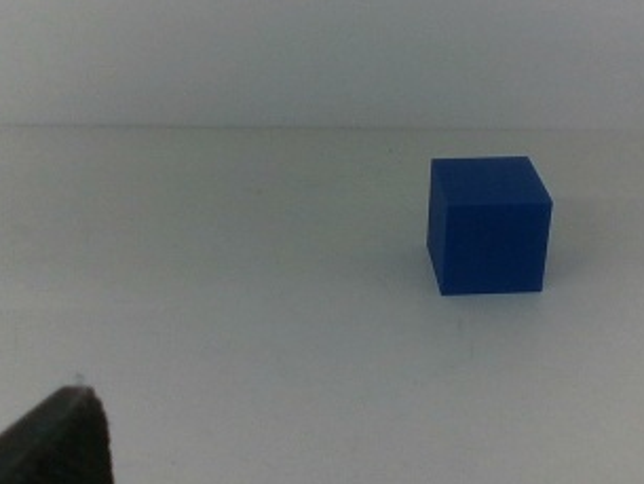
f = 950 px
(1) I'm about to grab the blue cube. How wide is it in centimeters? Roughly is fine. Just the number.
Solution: 6
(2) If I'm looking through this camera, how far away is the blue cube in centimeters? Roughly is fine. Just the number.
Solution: 45
